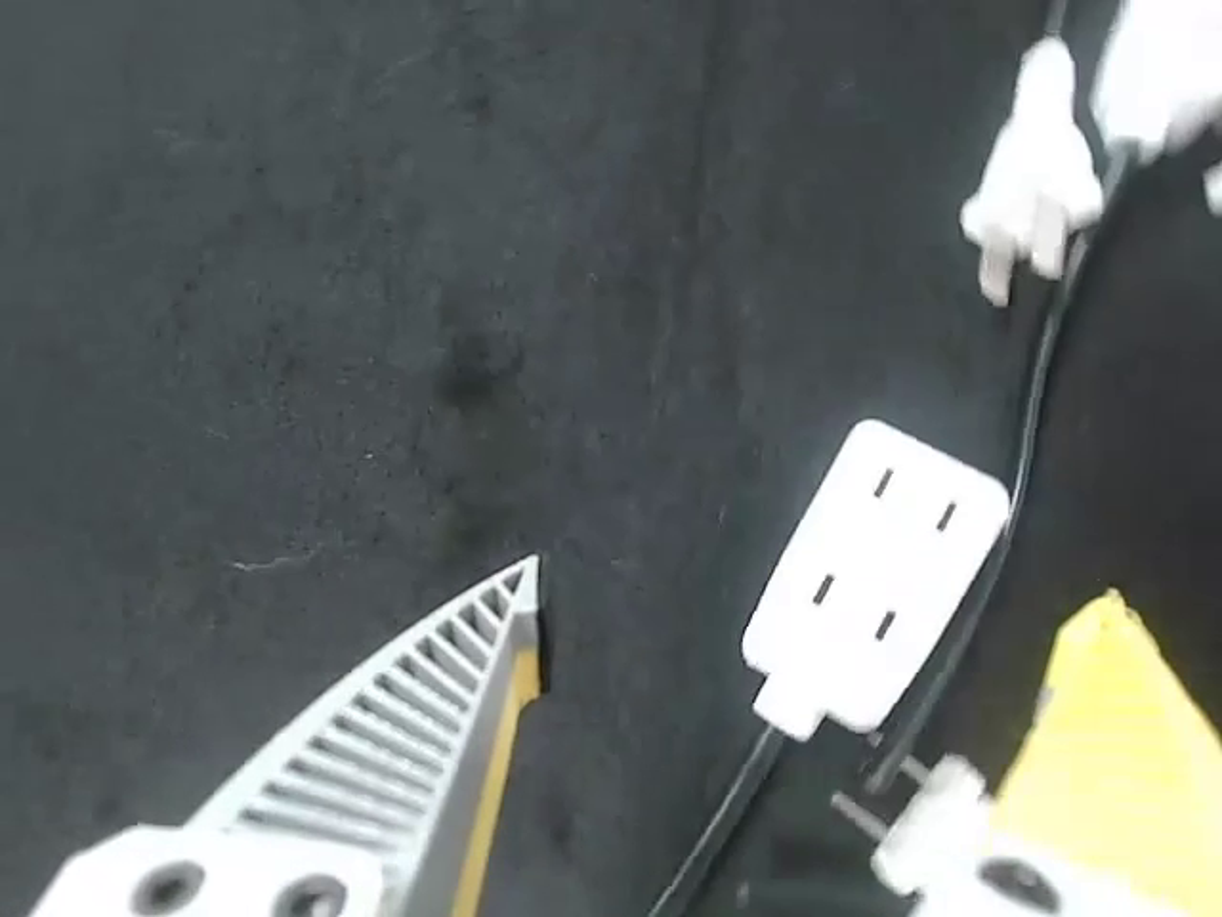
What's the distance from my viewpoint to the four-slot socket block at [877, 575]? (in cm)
15.4
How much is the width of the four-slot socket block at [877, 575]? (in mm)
30
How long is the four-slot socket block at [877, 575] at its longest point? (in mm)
60
